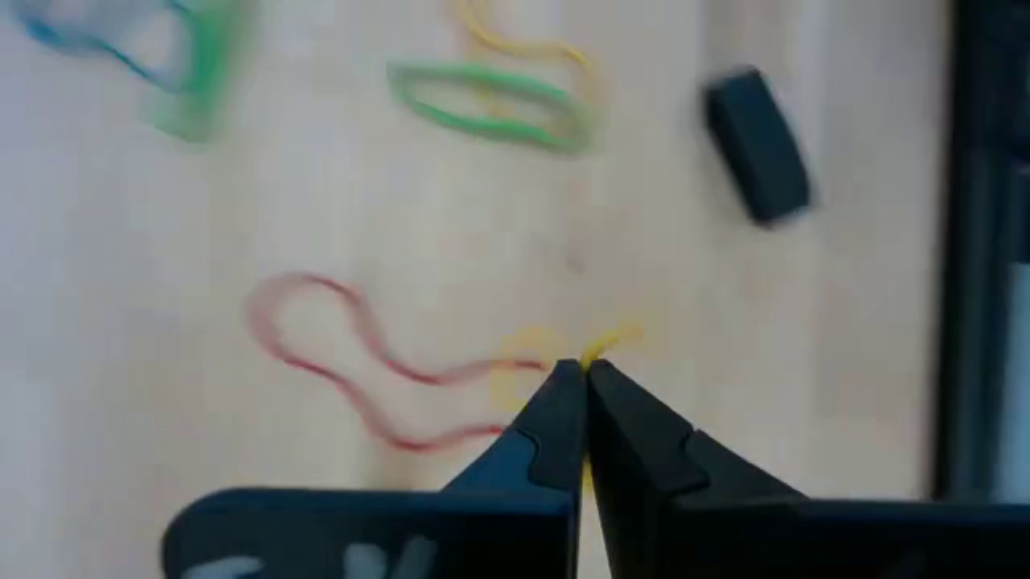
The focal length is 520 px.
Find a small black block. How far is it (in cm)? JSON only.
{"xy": [749, 127], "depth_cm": 18.9}
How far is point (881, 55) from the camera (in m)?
0.20
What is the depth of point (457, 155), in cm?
21.1
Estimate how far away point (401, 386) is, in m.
0.22
